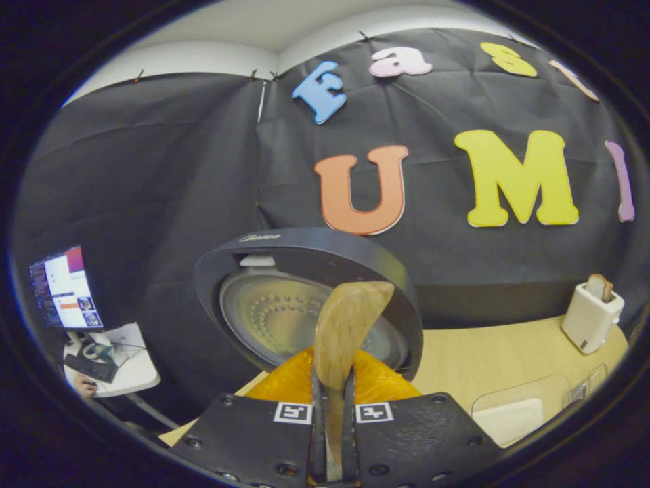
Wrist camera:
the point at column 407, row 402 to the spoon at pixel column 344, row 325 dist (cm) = 4.4
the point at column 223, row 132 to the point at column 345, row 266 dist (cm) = 92.8
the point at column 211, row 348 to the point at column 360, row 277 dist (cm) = 88.9
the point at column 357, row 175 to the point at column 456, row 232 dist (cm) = 37.8
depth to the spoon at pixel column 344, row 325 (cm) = 8.5
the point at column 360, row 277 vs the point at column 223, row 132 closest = point at column 360, row 277
